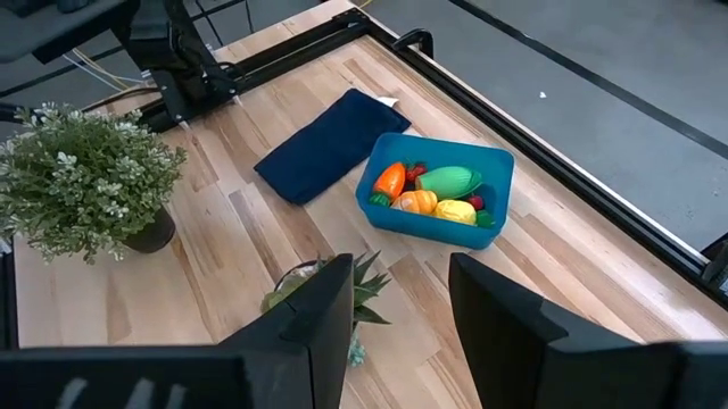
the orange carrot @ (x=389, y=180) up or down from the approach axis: down
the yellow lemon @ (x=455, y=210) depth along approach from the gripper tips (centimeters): 33.5
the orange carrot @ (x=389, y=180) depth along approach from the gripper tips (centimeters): 40.2
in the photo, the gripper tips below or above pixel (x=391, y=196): below
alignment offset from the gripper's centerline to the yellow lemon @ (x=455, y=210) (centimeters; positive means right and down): (9.3, 11.3)
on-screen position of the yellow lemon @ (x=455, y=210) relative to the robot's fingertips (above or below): above
